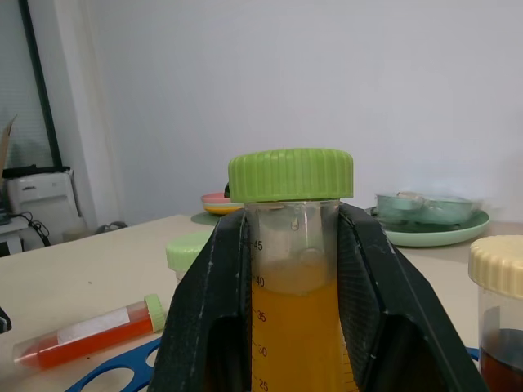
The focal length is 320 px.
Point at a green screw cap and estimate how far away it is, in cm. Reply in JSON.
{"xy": [297, 173], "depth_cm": 7.7}
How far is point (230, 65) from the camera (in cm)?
84.1
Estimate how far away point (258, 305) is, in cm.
8.9
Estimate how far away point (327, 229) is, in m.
0.085
